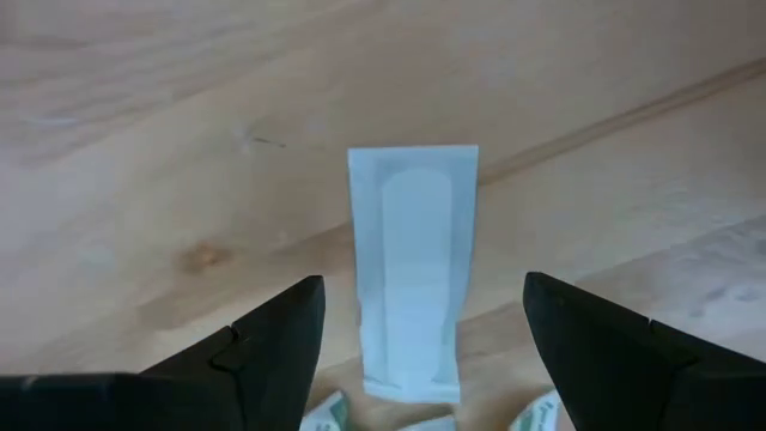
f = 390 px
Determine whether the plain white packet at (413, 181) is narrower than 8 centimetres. Yes.
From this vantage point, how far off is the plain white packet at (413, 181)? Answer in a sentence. The distance from the camera to the plain white packet at (413, 181) comes out to 10.4 centimetres.
